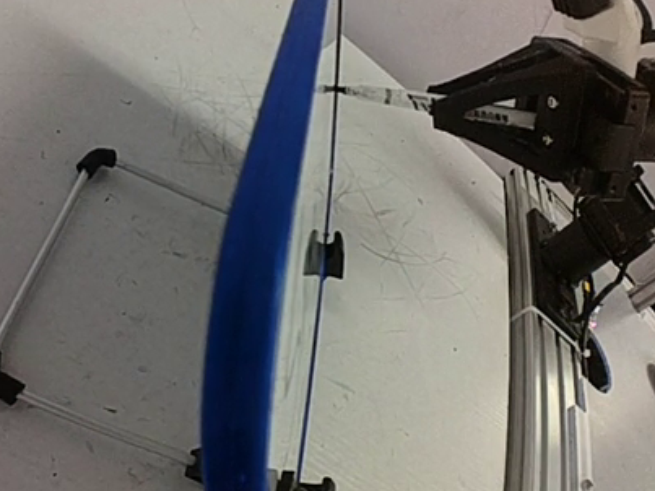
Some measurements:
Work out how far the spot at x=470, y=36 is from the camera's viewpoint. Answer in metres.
0.665 metres.
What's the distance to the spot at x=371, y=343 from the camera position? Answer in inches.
14.1 inches.
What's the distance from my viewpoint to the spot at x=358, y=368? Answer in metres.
0.337 metres.
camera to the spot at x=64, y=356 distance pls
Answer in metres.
0.221 metres.
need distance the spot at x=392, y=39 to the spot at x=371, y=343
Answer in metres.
0.473 metres.
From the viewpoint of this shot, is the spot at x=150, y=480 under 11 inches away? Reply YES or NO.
YES.
